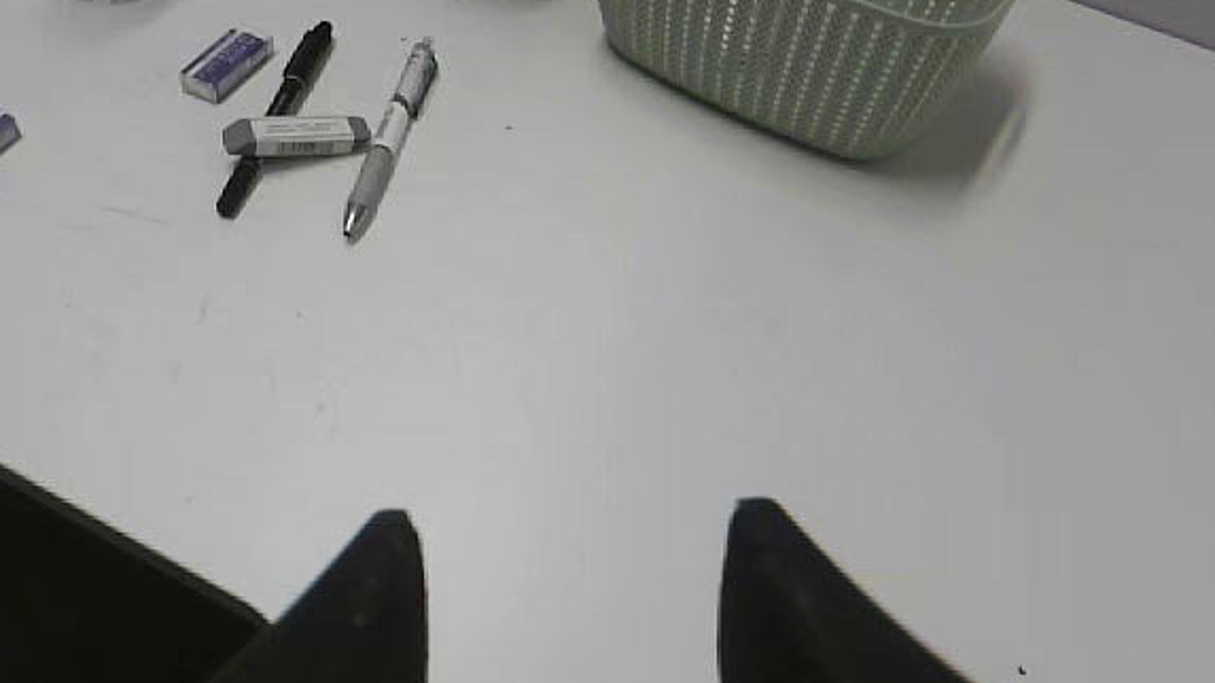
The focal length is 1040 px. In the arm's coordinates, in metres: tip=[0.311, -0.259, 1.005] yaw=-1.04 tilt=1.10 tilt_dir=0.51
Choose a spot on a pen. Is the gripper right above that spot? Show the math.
Pen: pixel (408, 100)
Where the gripper would land: below the picture
Gap right in the picture ≈ -0.065 m
Gap up in the picture ≈ 0.355 m
Picture right, in the arm's axes = (cos(yaw), sin(yaw)) = (cos(-1.04), sin(-1.04)) = (0.506, -0.862)
Picture up, in the arm's axes = (-sin(yaw), cos(yaw)) = (0.862, 0.506)
Move = gap right × picture right + gap up × picture up = -0.065 × (0.506, -0.862) + 0.355 × (0.862, 0.506) = (0.273, 0.236) m
New position = tip + move = (0.311, -0.259) + (0.273, 0.236) = (0.584, -0.023) m
Length of the move = √(0.273² + 0.236²) = 0.361 m
Lined up (within 0.02 m)? 0.361 ≥ 0.02, so no
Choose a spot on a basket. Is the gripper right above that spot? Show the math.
Basket: pixel (828, 22)
Where the gripper would land: below the picture
Gap right in the picture ≈ 0.121 m
Gap up in the picture ≈ 0.345 m
Picture right, in the arm's axes = (cos(yaw), sin(yaw)) = (cos(-1.04), sin(-1.04)) = (0.506, -0.862)
Picture up, in the arm's axes = (-sin(yaw), cos(yaw)) = (0.862, 0.506)
Move = gap right × picture right + gap up × picture up = 0.121 × (0.506, -0.862) + 0.345 × (0.862, 0.506) = (0.359, 0.070) m
New position = tip + move = (0.311, -0.259) + (0.359, 0.070) = (0.670, -0.189) m
Length of the move = √(0.359² + 0.070²) = 0.366 m
Lined up (within 0.02 m)? 0.366 ≥ 0.02, so no
